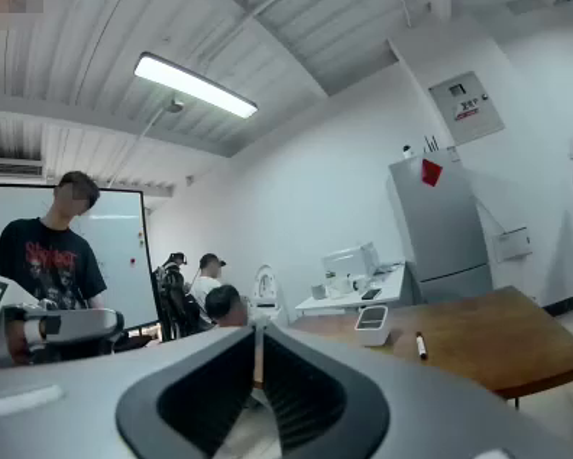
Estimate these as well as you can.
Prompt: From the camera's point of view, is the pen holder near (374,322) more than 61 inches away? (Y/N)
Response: N

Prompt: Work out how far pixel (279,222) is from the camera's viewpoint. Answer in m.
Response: 2.77

